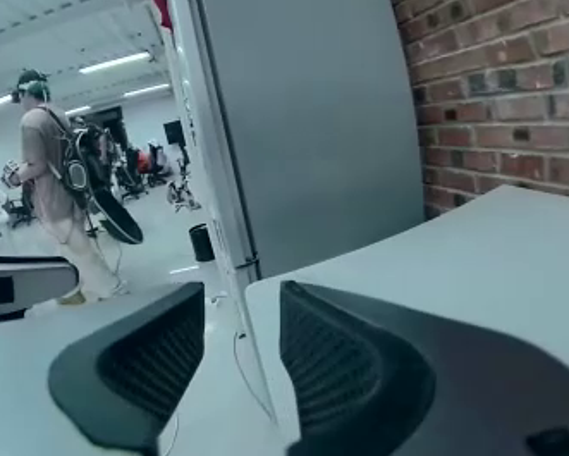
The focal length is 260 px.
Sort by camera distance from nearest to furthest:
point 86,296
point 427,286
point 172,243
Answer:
point 427,286 → point 86,296 → point 172,243

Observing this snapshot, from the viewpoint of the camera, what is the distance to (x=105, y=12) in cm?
181.1

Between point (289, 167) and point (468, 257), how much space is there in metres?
0.363

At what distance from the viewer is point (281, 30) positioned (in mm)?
440

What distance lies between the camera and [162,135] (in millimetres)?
3071

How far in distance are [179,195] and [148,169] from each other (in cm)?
57.2

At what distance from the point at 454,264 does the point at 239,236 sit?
1.270 feet

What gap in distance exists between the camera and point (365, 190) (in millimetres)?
632

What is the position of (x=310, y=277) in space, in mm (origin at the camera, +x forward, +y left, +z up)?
(406, -39, -75)

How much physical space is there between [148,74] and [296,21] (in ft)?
10.967

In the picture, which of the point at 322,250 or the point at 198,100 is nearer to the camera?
the point at 198,100

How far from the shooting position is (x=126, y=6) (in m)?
1.811

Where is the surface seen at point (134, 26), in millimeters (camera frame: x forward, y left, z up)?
(2334, 1914, 2562)

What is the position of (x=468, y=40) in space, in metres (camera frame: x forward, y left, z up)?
(0.440, -0.440, 0.383)

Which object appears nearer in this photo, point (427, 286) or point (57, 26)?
point (427, 286)

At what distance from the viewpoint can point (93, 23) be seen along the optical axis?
76.23 inches

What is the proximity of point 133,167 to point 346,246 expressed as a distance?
3358mm

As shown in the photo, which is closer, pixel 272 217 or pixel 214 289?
pixel 272 217

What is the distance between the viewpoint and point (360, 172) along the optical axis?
2.007 feet

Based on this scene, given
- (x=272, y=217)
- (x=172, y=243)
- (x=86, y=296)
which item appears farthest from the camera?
(x=172, y=243)

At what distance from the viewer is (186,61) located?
0.393 m

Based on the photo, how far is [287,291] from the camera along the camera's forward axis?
0.108 metres
